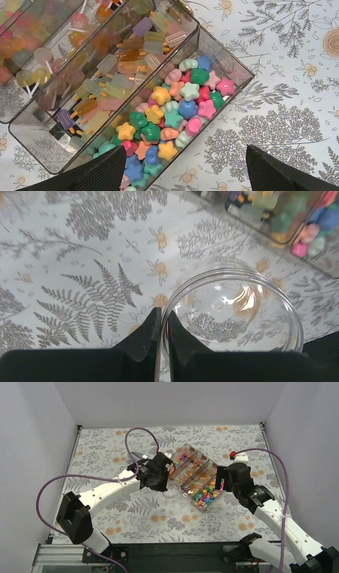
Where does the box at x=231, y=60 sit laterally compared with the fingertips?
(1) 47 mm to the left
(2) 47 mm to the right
2
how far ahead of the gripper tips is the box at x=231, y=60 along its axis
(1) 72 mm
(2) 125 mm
2
